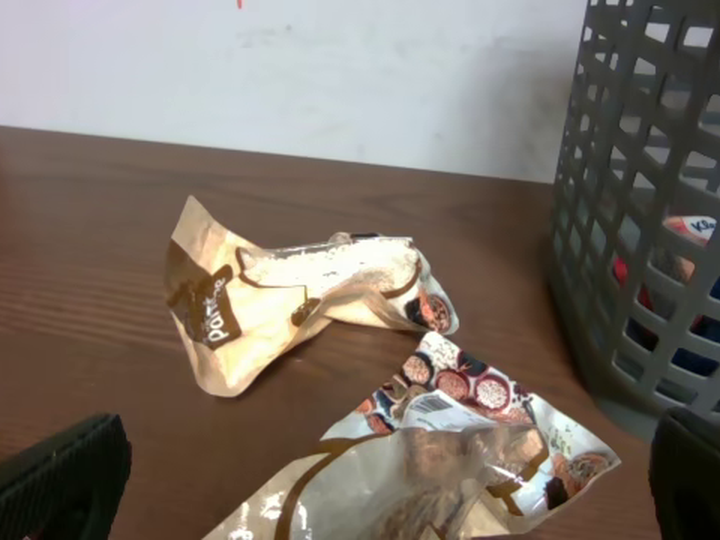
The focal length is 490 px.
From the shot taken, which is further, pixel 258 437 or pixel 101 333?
pixel 101 333

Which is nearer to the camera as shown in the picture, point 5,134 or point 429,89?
point 429,89

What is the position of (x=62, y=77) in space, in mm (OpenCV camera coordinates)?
(-375, -243, 608)

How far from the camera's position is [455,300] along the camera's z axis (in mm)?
390

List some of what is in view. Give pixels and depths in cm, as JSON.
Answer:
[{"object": "crumpled snack bag", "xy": [477, 449], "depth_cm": 22.2}]

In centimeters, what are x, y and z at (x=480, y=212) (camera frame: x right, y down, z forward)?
(12.9, -6.2, 52.0)

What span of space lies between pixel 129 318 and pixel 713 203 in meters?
0.350

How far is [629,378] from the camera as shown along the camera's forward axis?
0.873 feet

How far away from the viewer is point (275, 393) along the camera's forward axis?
301mm

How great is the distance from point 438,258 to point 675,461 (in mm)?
359

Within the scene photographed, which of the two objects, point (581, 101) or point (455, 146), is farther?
point (455, 146)

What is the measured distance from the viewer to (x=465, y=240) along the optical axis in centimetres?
47.0

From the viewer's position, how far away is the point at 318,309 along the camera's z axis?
12.91 inches

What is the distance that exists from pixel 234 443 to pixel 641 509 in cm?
22.0

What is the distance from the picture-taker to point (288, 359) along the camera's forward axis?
1.070 ft

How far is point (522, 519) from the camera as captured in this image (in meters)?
0.208

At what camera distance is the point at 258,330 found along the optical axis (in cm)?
31.5

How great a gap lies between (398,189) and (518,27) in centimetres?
20.9
